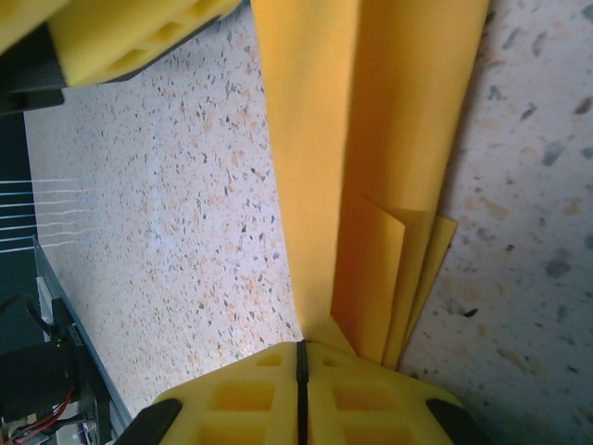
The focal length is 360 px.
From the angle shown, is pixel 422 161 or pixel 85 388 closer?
pixel 422 161

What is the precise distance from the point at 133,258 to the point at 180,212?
0.075m

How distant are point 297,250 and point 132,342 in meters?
0.190

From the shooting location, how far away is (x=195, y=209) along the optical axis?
5.52 inches

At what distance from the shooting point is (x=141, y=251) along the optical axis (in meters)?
0.195

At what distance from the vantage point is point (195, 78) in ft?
0.418

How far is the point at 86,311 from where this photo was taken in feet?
1.094

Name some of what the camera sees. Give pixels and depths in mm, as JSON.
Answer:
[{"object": "paper plane", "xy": [370, 139], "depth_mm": 69}, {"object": "table", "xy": [167, 213], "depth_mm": 161}]

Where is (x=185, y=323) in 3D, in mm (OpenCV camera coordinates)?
(-50, 43, 161)

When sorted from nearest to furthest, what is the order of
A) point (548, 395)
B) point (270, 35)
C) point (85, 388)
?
point (548, 395)
point (270, 35)
point (85, 388)

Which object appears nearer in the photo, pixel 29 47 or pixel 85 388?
pixel 29 47

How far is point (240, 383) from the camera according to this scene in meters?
0.070

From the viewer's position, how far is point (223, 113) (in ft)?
0.383

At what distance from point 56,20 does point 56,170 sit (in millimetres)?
350

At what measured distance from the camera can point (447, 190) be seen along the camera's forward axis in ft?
0.213

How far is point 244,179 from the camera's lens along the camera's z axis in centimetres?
11.3

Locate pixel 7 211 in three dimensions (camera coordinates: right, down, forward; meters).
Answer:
(-0.442, -0.022, 0.547)
